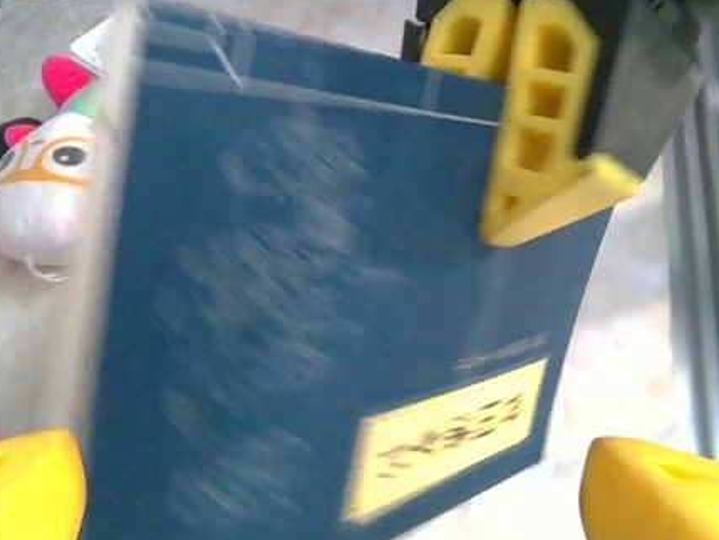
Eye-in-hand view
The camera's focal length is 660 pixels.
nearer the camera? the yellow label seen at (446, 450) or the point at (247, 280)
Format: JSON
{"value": "point at (247, 280)"}
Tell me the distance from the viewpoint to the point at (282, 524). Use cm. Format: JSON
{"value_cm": 16.2}
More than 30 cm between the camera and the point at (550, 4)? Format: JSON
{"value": false}
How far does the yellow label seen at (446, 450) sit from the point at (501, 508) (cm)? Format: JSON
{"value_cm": 18.5}
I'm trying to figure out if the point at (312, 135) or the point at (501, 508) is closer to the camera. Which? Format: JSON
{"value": "point at (312, 135)"}
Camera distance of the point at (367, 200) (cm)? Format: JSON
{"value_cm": 13.7}
